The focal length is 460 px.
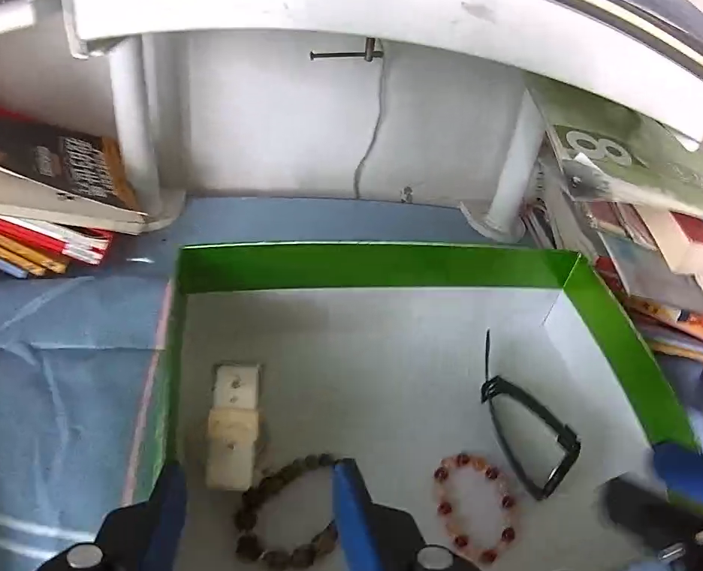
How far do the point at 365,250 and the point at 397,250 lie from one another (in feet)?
0.067

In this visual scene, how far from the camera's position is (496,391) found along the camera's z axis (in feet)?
0.898

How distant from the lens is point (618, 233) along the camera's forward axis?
0.304m

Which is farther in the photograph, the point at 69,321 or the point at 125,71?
the point at 125,71

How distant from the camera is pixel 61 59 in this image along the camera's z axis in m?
0.331

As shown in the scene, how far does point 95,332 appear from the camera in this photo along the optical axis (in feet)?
0.894

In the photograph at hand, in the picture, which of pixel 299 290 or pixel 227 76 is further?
pixel 227 76

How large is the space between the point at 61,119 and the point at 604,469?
0.541 m

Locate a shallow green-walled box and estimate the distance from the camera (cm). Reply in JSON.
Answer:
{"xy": [370, 264], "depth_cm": 27.6}

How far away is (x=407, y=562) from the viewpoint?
0.076 m

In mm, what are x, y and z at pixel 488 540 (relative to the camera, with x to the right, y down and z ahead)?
(80, 131, 213)

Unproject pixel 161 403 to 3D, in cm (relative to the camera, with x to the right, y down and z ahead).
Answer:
(-7.4, 4.6, 16.5)

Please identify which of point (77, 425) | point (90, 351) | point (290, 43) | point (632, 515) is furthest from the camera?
point (290, 43)

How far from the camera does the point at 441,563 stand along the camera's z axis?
7.3cm

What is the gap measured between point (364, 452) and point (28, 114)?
1.405 feet

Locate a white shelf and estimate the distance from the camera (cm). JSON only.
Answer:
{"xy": [333, 5], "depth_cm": 11.8}

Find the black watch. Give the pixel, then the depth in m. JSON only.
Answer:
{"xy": [532, 433], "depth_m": 0.271}

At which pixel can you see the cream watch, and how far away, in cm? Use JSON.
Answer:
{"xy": [233, 433], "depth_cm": 18.0}

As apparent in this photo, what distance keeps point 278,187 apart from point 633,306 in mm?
366

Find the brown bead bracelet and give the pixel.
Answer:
[288, 515]

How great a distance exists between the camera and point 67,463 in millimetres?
202

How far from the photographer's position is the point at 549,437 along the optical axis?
270mm
